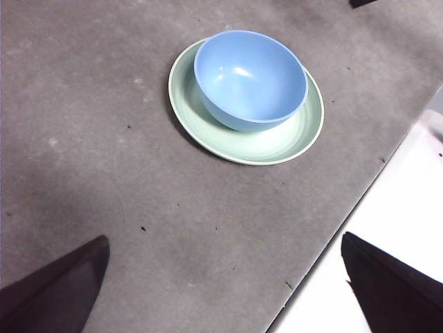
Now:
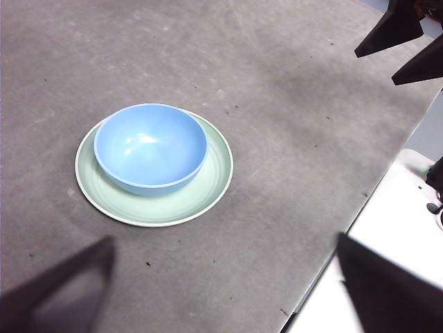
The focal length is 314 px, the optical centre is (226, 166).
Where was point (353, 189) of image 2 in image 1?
[370, 154]
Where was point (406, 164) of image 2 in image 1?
[429, 127]
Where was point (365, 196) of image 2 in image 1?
[382, 162]
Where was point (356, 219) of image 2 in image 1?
[370, 187]
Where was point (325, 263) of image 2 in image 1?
[333, 235]
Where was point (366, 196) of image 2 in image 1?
[383, 162]
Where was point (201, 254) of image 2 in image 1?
[202, 220]
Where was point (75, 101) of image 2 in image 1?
[56, 31]
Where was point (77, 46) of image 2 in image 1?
out of view
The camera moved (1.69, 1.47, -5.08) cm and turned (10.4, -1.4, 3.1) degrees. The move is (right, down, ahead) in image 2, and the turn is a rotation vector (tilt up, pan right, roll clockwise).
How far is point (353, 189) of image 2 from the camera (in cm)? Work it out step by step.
Match in image 1: (370, 154)
Lens distortion: small
Without the rotation = (370, 154) rotated by (-10.4, 1.4, -3.1) degrees = (381, 203)
Parallax in x = 381 − 353 = 28 px
Pixels from centre = 381 − 226 = 155 px
Depth = (focal length × move right − pixels from centre × move ahead) ÷ parallax = (314 × 1.69 − 155 × (-5.08)) ÷ 28 = (530.66 − (-787.4)) ÷ 28 = 1318.06 ÷ 28 = 47.1 cm
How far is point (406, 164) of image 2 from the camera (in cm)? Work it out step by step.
Match in image 1: (429, 127)
Lens distortion: small
Without the rotation = (429, 127) rotated by (-10.4, 1.4, -3.1) degrees = (437, 173)
Parallax in x = 437 − 406 = 31 px
Pixels from centre = 437 − 226 = 211 px
Depth = (focal length × move right − pixels from centre × move ahead) ÷ parallax = (314 × 1.69 − 211 × (-5.08)) ÷ 31 = (530.66 − (-1071.88)) ÷ 31 = 1602.54 ÷ 31 = 51.7 cm
